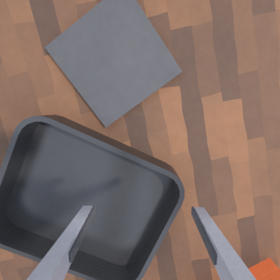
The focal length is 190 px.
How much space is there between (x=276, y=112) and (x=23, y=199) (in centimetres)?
33.7

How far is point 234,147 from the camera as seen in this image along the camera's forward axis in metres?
0.234

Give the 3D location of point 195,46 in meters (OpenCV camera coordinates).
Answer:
(0.064, -0.108, 0.213)

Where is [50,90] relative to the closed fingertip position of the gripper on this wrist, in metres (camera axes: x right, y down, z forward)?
(-0.107, -0.103, 0.104)

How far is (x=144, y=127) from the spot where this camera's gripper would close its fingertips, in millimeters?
127

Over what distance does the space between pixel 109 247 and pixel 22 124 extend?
0.191 metres

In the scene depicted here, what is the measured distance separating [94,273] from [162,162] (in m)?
0.163

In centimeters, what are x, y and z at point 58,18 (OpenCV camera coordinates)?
(-9.0, -13.5, 20.8)

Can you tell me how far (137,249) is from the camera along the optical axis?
10.09 inches

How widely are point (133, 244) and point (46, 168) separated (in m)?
0.153

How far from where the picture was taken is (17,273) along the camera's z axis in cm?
26.6

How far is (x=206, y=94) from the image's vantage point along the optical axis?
0.731 ft

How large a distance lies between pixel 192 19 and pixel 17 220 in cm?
32.8

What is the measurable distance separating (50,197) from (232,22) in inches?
11.98

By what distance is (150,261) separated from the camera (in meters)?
0.224

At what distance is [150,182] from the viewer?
0.239 m

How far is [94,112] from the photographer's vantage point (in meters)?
0.219

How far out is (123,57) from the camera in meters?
0.208

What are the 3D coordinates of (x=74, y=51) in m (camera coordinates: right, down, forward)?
(-0.072, -0.098, 0.207)

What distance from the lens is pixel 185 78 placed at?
8.64 inches
